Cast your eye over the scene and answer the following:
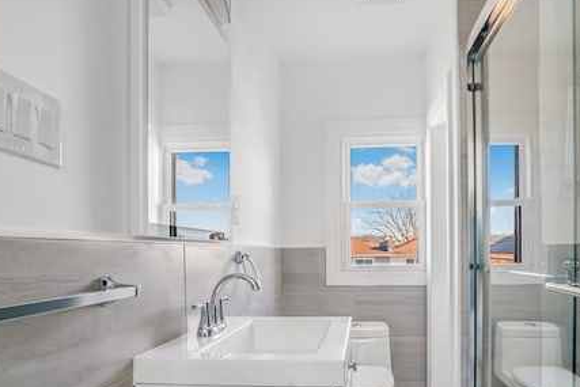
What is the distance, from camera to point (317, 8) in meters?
2.54

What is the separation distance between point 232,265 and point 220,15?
40.6 inches

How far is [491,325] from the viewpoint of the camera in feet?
6.55

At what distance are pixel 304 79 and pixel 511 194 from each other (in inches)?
73.3

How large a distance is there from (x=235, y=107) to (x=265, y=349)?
108 centimetres

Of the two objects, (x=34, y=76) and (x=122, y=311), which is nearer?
(x=34, y=76)

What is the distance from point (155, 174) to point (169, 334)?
1.56 feet

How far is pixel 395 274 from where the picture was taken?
10.1 ft

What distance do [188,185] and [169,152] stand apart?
6.7 inches

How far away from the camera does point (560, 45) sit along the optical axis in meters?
1.56

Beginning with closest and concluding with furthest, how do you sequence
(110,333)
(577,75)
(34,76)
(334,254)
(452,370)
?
(34,76) < (110,333) < (577,75) < (452,370) < (334,254)

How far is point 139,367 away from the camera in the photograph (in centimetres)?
115

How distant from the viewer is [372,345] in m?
2.85

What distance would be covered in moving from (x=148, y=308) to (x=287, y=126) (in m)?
2.23

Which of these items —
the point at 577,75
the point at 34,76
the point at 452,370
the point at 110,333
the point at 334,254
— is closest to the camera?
the point at 34,76

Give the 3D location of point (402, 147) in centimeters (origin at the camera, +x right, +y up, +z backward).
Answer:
(79, 32, -325)

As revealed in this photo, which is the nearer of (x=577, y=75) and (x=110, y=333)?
(x=110, y=333)

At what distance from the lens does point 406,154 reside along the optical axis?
128 inches

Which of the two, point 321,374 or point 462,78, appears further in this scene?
point 462,78

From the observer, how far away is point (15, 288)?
0.76m

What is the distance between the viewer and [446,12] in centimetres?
245

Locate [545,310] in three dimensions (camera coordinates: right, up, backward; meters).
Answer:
(0.91, -0.42, -1.60)

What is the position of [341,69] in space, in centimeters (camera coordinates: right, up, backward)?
(36, 86, -328)
